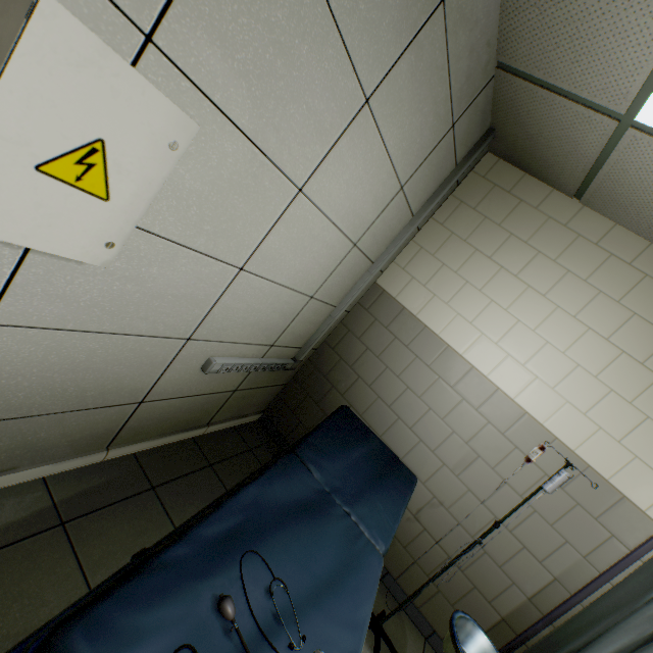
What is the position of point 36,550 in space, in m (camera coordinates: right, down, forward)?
(-1.29, 1.00, 1.45)

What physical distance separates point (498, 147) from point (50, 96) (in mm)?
2931

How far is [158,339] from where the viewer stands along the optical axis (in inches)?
63.4

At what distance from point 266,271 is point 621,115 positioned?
2025mm

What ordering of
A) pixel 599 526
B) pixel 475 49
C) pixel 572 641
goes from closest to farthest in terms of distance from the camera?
pixel 475 49 < pixel 572 641 < pixel 599 526

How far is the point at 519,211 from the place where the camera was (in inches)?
104

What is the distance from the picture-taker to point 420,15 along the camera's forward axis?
1359 millimetres

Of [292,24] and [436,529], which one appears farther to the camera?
[436,529]

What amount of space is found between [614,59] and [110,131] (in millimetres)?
2083

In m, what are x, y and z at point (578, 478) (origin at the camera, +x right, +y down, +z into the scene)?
(1.79, 1.08, 2.32)

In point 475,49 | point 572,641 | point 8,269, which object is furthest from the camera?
point 572,641

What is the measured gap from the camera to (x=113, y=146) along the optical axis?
798 millimetres

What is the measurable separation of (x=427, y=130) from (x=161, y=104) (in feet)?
5.42

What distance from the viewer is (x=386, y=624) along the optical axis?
7.98 ft

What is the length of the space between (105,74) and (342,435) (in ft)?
6.76

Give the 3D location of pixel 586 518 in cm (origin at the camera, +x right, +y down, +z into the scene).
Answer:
(182, 134, 228)

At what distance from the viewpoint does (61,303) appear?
45.4 inches

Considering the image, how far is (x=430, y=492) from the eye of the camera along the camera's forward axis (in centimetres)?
270

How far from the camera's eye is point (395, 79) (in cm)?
150

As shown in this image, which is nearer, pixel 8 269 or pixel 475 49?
pixel 8 269

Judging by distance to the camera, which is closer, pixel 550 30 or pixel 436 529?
pixel 550 30

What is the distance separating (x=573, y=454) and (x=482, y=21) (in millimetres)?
2736

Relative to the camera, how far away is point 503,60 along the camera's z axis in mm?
1906
